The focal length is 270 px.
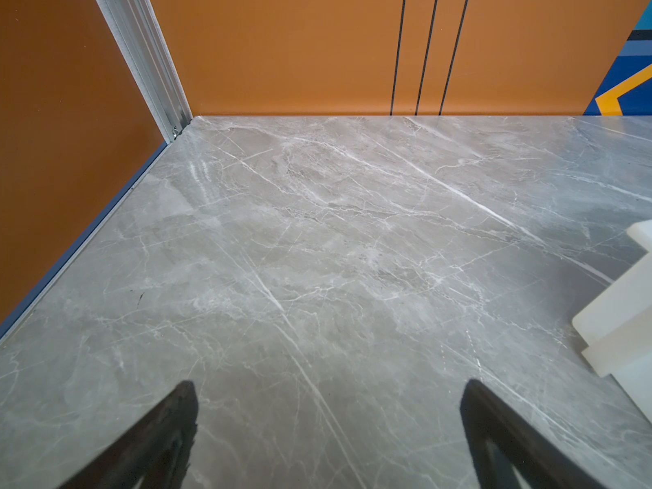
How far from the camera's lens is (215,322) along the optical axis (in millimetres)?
195

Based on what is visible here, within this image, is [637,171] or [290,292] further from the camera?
[637,171]

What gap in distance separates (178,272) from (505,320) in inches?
9.70

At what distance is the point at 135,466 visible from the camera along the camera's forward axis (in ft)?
0.21

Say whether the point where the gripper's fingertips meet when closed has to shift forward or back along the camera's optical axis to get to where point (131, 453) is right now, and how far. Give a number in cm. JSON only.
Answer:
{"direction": "back", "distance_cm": 3.1}

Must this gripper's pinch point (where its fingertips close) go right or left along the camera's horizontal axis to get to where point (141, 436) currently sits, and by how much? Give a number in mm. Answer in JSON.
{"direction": "left", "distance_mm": 49}

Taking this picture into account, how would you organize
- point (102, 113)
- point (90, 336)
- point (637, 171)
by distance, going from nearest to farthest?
point (90, 336), point (637, 171), point (102, 113)

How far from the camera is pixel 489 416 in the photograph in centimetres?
8.1

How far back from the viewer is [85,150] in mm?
309

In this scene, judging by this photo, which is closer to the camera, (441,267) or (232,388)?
(232,388)

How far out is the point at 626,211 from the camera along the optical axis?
238mm

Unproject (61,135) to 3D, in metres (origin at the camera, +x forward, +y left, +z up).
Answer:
(0.284, 0.268, 0.103)

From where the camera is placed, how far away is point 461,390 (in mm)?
157

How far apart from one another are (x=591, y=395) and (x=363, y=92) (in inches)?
15.70

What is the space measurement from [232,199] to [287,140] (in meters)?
0.12

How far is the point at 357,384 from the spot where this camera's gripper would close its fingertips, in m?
0.07

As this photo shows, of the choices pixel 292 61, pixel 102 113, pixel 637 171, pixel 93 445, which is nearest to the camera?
pixel 93 445

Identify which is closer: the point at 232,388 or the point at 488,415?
the point at 488,415

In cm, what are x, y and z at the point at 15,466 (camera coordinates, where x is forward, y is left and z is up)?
(15.0, 16.2, -10.9)

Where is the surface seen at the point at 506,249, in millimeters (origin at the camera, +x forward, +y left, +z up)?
(220, -148, -3)

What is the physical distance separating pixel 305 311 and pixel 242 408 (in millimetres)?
65

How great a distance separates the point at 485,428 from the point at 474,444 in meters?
0.01

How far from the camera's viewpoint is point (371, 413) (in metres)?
0.15

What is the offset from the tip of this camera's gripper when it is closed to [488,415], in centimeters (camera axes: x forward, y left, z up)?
(-1.4, -4.6, 0.1)

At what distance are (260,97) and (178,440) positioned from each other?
0.44 metres

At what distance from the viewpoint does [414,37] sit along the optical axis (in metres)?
0.35

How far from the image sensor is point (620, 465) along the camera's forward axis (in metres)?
0.13
